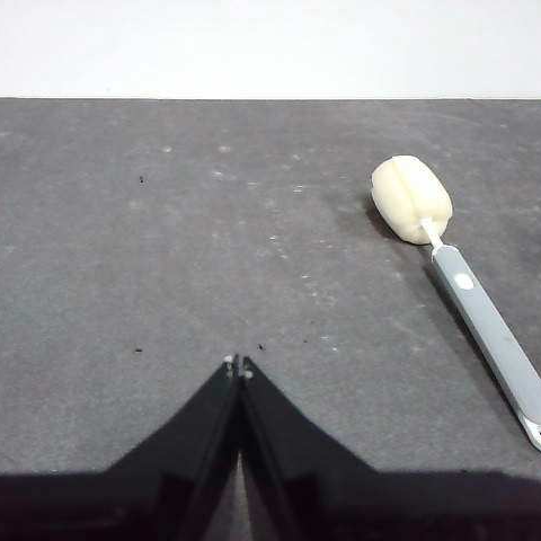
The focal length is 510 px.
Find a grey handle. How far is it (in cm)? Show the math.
Pixel: (514, 371)
Endpoints: (480, 347), (509, 330)
Apparent size = √((509 - 480)² + (347 - 330)²) = 34 px
Physical size ≈ 2.0 cm
Distance = focal length · physical size / apparent size = 510 · 2.0 / 34 = 30.0 cm
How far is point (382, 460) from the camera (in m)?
0.248
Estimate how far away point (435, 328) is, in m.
0.334
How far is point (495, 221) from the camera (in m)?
0.466
